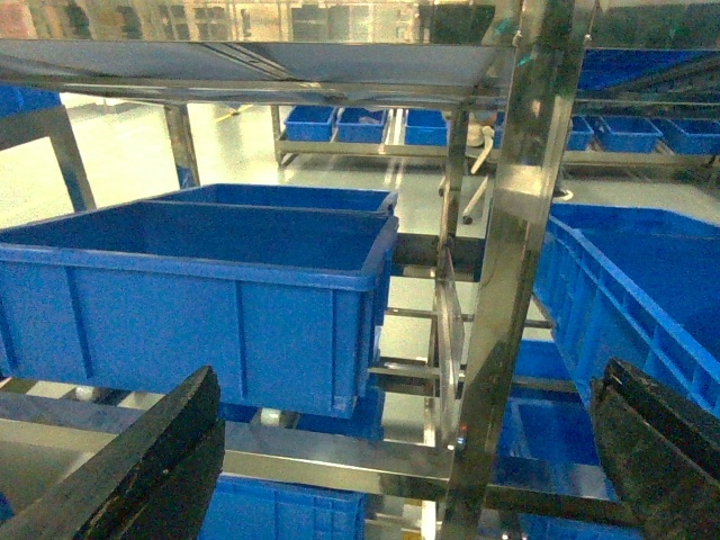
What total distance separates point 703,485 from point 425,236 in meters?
1.08

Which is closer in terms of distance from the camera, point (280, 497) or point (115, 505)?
point (115, 505)

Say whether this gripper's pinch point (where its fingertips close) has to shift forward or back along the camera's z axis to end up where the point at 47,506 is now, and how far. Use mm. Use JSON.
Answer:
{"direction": "back", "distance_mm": 37}

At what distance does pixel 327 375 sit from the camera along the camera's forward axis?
48.4 cm

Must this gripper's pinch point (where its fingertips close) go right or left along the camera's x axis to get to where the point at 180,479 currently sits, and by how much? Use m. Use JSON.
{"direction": "left", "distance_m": 0.042}

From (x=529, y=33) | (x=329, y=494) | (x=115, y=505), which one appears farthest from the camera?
(x=329, y=494)

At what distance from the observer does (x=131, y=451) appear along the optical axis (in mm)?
72

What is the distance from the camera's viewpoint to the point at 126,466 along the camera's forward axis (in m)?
0.07

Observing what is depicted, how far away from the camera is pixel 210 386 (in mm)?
93

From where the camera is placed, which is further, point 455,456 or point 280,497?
point 280,497

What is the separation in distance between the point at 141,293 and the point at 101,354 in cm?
10.6

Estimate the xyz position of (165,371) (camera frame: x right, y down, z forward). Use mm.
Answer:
(-229, 103, 517)

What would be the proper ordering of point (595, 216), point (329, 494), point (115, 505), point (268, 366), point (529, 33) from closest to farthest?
point (115, 505)
point (529, 33)
point (268, 366)
point (329, 494)
point (595, 216)

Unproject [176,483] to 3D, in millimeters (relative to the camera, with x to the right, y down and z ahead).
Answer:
(-34, 36, 80)

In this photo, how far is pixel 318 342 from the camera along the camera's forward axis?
1.543ft

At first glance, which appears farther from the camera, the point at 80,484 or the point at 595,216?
the point at 595,216

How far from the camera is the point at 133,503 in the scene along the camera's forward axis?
69 millimetres

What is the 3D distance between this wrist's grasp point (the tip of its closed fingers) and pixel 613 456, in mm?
46

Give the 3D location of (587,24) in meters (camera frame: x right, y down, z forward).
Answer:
(0.118, -0.138, 0.241)

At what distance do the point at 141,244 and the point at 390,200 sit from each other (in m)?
0.48

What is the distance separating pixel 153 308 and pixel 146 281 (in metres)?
0.03

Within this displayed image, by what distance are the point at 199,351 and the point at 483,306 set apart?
31.8cm

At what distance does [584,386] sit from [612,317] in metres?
0.11

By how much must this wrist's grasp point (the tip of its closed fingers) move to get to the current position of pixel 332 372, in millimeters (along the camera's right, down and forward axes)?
(-46, 73, 378)

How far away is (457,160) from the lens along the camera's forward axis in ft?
3.34

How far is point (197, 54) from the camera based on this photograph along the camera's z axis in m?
0.37

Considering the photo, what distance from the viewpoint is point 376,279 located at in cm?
44.9
